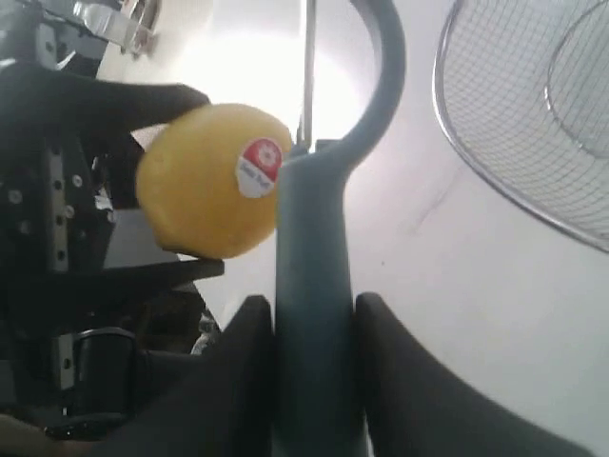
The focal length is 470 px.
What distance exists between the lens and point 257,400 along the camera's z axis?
0.236 feet

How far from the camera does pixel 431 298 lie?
1.178 ft

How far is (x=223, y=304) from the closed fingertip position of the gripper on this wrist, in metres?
0.504

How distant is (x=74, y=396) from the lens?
1.433 ft

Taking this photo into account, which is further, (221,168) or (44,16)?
(44,16)

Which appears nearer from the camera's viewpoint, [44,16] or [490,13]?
[44,16]

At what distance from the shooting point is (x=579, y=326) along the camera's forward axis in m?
0.275

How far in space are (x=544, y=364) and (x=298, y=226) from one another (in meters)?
0.241

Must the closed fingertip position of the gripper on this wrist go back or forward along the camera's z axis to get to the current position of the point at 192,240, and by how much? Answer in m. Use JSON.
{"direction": "forward", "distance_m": 0.039}

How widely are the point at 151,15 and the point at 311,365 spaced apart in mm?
1563

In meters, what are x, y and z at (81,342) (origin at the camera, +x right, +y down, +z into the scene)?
(-0.218, 0.131, 0.464)

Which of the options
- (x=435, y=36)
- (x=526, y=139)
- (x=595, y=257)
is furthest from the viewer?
(x=435, y=36)

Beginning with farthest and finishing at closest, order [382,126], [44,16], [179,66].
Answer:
[179,66] → [44,16] → [382,126]

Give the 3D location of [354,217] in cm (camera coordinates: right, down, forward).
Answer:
(4.9, 0.9, 45.5)

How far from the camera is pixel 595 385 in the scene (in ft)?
0.853

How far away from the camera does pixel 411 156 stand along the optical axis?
42.1 cm

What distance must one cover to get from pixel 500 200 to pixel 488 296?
0.070m

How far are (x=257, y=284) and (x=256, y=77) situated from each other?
341 mm

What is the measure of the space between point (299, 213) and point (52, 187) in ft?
0.425

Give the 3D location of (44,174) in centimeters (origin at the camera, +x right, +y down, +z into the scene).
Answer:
(-10.4, -1.3, 19.0)

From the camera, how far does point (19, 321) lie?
16.9 centimetres

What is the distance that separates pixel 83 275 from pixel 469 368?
0.254 m

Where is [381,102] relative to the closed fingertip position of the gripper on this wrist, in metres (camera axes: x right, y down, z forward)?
(0.022, -0.062, 0.011)

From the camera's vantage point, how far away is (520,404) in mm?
287

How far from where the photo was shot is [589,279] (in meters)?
0.278

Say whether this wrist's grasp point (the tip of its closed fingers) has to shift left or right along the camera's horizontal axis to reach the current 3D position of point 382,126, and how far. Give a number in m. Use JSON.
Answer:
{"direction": "right", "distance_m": 0.022}
